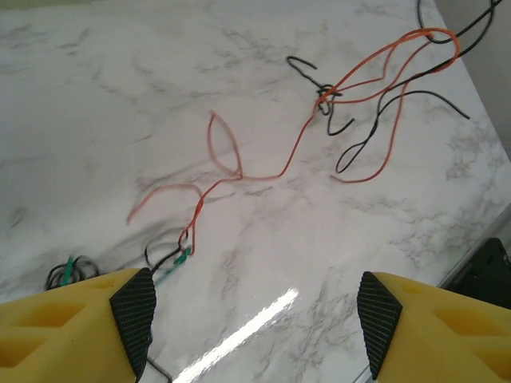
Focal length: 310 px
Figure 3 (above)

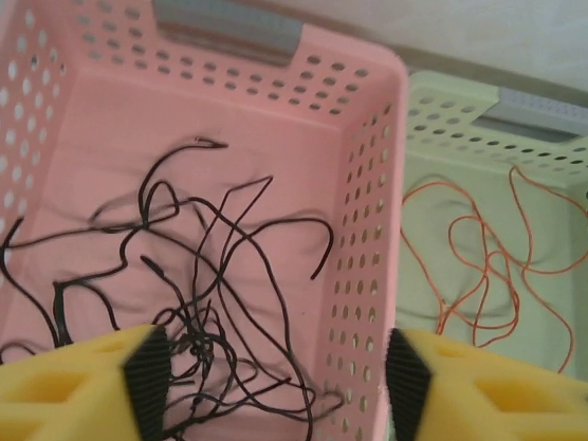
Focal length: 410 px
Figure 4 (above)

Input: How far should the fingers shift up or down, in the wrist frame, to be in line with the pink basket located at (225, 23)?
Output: up: 2.3 inches
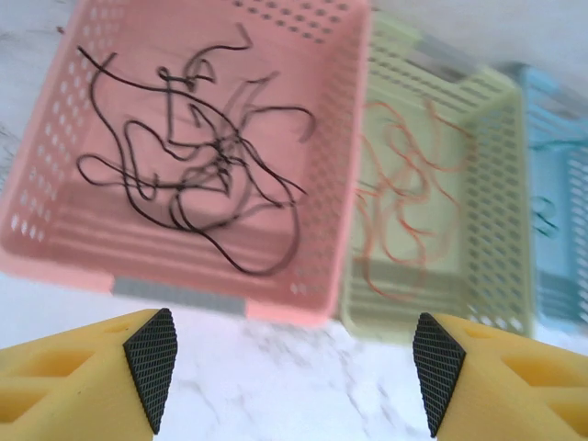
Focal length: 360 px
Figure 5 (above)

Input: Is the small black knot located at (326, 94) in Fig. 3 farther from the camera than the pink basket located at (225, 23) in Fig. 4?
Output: yes
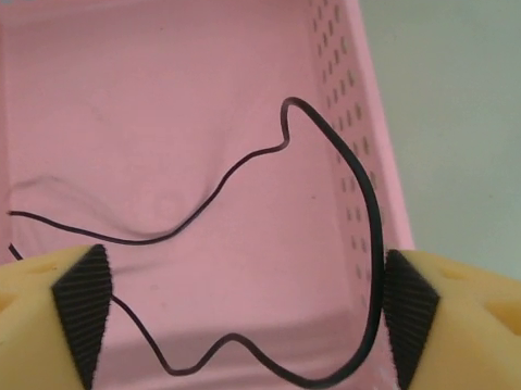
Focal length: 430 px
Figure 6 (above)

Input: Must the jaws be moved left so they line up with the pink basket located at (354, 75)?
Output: no
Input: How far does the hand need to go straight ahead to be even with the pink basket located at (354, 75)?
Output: 4.0 inches
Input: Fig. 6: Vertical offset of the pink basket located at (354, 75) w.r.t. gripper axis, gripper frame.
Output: up: 0.3 inches
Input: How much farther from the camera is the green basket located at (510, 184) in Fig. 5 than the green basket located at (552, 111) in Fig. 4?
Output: 4.9 inches
